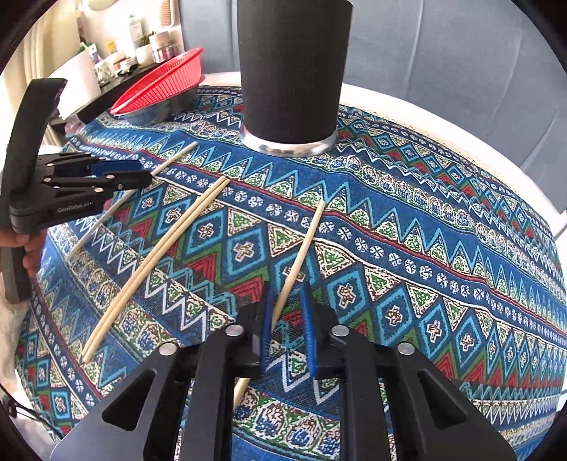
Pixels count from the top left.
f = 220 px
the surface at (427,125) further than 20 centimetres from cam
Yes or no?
Yes.
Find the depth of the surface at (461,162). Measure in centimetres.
Roughly 22.7 centimetres from the viewpoint.
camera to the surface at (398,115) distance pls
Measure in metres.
I'd say 0.297 metres.
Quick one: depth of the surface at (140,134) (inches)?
It's roughly 9.9 inches from the lens.
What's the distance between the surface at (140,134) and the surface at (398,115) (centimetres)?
It's about 42.4 centimetres.
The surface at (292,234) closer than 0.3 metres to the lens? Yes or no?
Yes.
